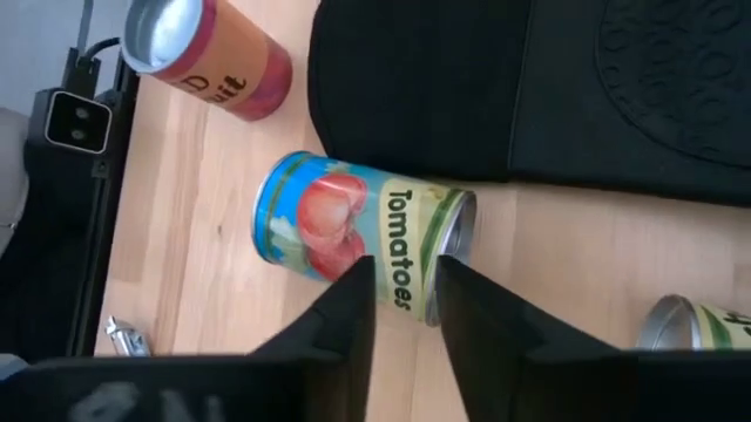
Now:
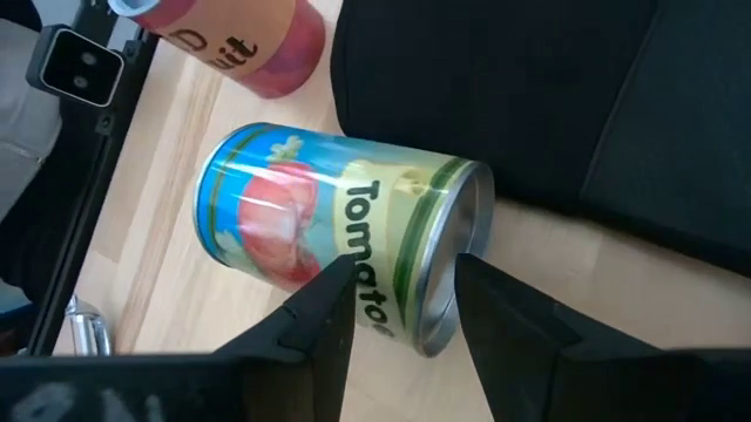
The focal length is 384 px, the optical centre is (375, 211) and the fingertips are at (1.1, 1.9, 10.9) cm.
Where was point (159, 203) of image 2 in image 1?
[169, 229]
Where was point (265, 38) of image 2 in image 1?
[250, 73]
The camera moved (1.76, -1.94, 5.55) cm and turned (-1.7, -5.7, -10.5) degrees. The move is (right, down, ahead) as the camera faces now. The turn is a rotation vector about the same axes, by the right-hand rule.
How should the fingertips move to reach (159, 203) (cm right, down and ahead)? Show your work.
In image 1: (169, 229)
Lens distortion: small
With the camera's turn undone = (169, 229) rotated by (1.7, 5.7, 10.5) degrees = (217, 184)
Shift in x = 217 − 159 = 58 px
Pixels from centre = 217 − 375 = -158 px
Depth = (focal length × move right − pixels from centre × move ahead) / shift = (384 × 1.76 − (-158) × 5.55) / 58 = (675.84 − (-876.9)) / 58 = 1552.74 / 58 = 26.8 cm
Right of the camera ≈ -15.3 cm
Down from the camera ≈ -0.6 cm
From the fingertips = (right, down, depth) − fingertips = (-15.3, -0.6, 26.8) − (1.1, 1.9, 10.9) = (-16.4, -2.5, 15.9) cm
If I closed now, would that point be between the fingertips? no
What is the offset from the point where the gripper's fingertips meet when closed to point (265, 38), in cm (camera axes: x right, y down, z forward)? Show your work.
In image 1: (250, 73)
Lens distortion: small
With the camera's turn undone = (250, 73) rotated by (1.7, 5.7, 10.5) degrees = (317, 47)
Shift in x = 317 − 265 = 52 px
Pixels from centre = 317 − 375 = -58 px
Depth = (focal length × move right − pixels from centre × move ahead) / shift = (384 × 1.76 − (-58) × 5.55) / 52 = (675.84 − (-321.9)) / 52 = 997.74 / 52 = 19.2 cm
Right of the camera ≈ -5.5 cm
Down from the camera ≈ -8.8 cm
From the fingertips = (right, down, depth) − fingertips = (-5.5, -8.8, 19.2) − (1.1, 1.9, 10.9) = (-6.6, -10.7, 8.3) cm
If I closed now, would that point be between the fingertips? no
